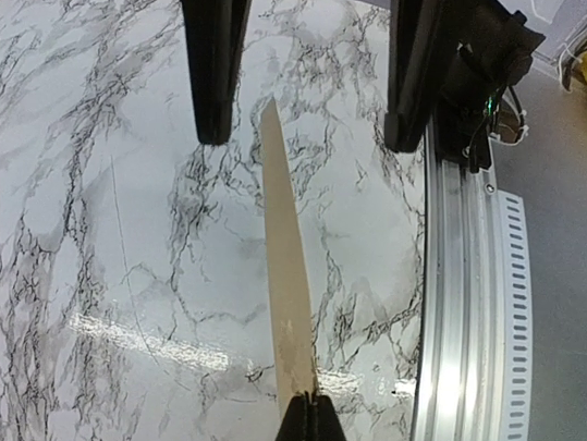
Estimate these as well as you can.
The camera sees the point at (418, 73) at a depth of 3 inches.
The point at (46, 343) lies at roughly 9 inches from the camera.
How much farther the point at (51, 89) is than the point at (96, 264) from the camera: 2 inches.
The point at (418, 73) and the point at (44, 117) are 15 inches apart.
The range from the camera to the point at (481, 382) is 11 inches.
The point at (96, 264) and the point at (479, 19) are 16 inches apart.
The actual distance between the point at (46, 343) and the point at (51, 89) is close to 10 inches.
